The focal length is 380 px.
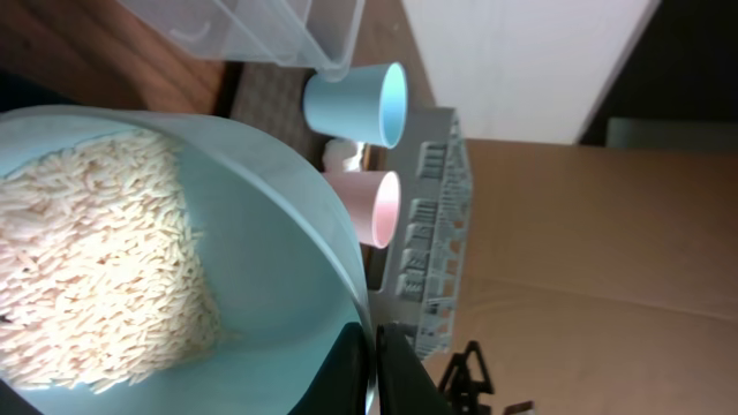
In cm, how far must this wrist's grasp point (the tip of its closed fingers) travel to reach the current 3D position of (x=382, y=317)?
48.8

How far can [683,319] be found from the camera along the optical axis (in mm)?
891

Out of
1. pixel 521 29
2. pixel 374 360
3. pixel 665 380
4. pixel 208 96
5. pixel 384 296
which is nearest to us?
pixel 374 360

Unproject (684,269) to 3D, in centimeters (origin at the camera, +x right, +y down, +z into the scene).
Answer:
(76.5, 14.9, 90.7)

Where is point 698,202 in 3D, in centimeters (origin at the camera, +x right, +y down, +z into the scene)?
(81.3, -1.5, 92.3)

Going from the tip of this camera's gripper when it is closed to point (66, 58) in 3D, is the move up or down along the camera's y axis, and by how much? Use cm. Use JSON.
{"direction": "up", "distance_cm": 10.3}

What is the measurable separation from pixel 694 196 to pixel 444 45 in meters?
0.761

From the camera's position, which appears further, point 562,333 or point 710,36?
point 562,333

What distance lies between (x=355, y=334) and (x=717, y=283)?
1157mm

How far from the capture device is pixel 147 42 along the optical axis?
0.677 ft

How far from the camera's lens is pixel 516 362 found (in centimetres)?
98.5

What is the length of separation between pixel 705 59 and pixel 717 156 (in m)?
0.416

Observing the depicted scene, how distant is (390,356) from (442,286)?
968mm

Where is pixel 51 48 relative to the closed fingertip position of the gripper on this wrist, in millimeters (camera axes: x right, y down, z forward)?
(-142, -105, 70)

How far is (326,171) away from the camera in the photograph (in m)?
0.408

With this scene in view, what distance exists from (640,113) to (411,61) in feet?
2.027

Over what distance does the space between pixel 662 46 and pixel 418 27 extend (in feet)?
1.414

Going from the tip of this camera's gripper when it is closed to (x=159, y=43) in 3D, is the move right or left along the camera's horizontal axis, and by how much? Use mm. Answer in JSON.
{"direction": "left", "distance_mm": 121}

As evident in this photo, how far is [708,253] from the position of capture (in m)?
0.897

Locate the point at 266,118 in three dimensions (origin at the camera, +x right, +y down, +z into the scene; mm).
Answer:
(-86, -74, 308)

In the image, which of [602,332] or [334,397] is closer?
[334,397]

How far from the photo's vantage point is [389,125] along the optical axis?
0.373 m

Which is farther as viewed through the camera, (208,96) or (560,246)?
(560,246)

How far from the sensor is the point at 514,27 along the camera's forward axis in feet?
2.047

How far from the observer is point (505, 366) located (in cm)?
99.2

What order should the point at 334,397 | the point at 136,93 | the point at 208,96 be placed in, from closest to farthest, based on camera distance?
the point at 334,397
the point at 136,93
the point at 208,96

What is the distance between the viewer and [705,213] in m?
0.914
